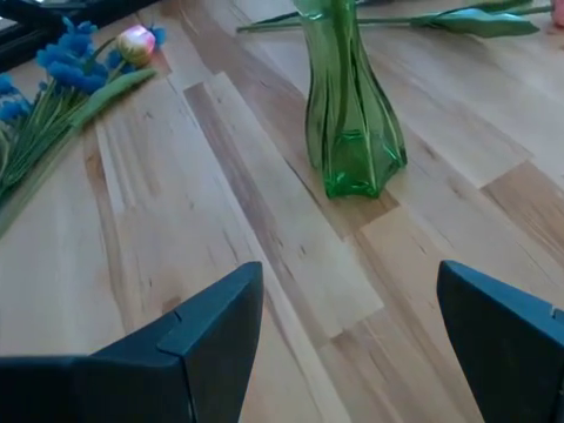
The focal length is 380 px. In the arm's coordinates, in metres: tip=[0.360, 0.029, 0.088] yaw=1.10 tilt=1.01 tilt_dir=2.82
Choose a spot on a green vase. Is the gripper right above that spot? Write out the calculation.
Green vase: pixel (353, 131)
Spot straight below the gripper: (389, 367)
Gap right in the picture ≈ -0.004 m
Gap up in the picture ≈ 0.115 m
Picture right, in the arm's axes = (cos(yaw), sin(yaw)) = (cos(1.10), sin(1.10)) = (0.454, 0.891)
Picture up, in the arm's axes = (-sin(yaw), cos(yaw)) = (-0.891, 0.454)
Move = gap right * picture right + gap up * picture up = -0.004 * (0.454, 0.891) + 0.115 * (-0.891, 0.454) = (-0.104, 0.049) m
Target = tip + move = (0.360, 0.029) + (-0.104, 0.049) = (0.256, 0.078) m
Distance to move = sqrt((-0.104)^2 + 0.049^2) = 0.115 m
Lined up (within 0.02 m)? 0.115 >= 0.02, so no
